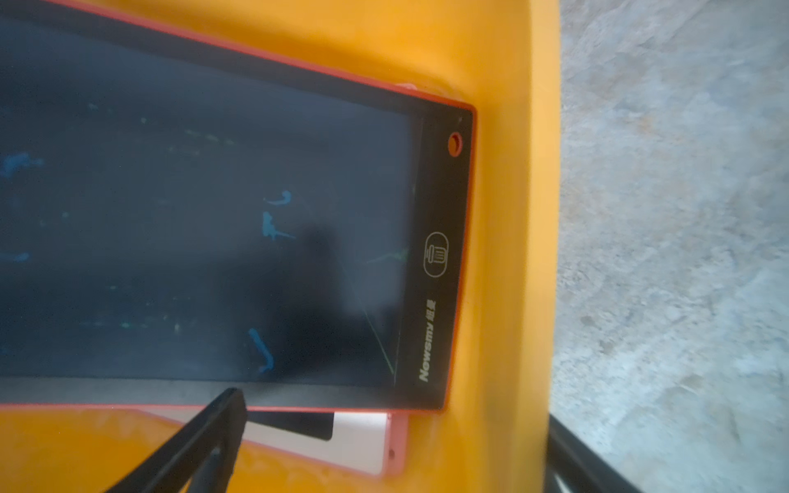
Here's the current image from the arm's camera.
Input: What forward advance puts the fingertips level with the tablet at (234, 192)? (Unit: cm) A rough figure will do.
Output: 5 cm.
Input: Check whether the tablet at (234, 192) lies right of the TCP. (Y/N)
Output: N.
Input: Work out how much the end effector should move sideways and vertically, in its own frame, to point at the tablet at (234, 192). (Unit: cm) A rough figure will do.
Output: Left: 6 cm and up: 6 cm.
